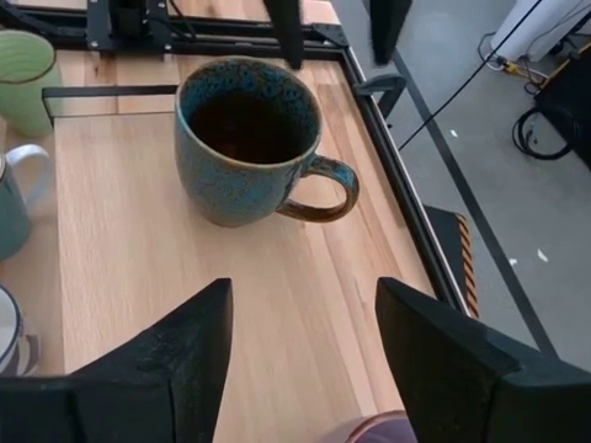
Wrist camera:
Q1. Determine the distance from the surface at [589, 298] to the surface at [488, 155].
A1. 78.1 centimetres

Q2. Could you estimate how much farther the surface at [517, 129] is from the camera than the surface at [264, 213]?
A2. 186.0 centimetres

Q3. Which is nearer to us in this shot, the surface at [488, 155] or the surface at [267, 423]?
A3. the surface at [267, 423]

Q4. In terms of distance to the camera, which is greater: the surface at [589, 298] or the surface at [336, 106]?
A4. the surface at [589, 298]

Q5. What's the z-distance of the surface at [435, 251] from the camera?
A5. 56.5 centimetres

